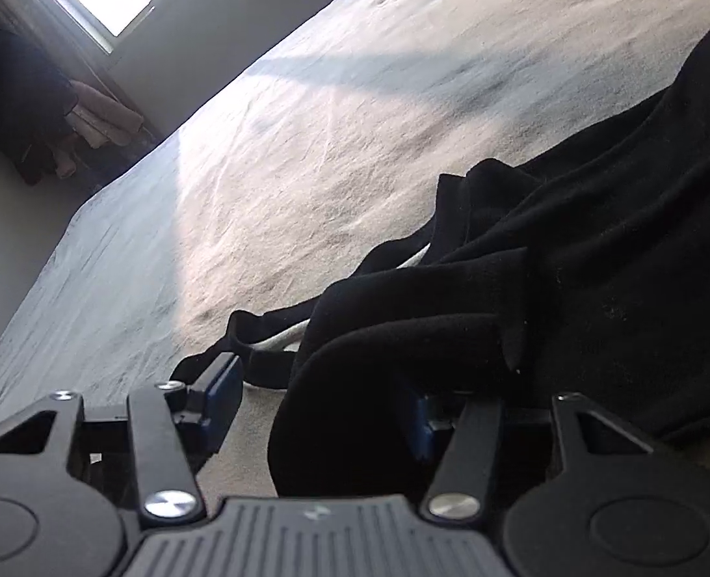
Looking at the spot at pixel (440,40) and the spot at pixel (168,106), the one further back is the spot at pixel (168,106).
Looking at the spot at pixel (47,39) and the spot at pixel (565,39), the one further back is the spot at pixel (47,39).
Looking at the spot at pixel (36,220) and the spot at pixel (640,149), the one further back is the spot at pixel (36,220).
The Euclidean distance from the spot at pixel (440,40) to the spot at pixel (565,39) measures 0.169 m.
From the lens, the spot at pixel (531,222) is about 0.174 m away.
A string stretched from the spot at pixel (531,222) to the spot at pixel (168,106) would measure 2.530 m.
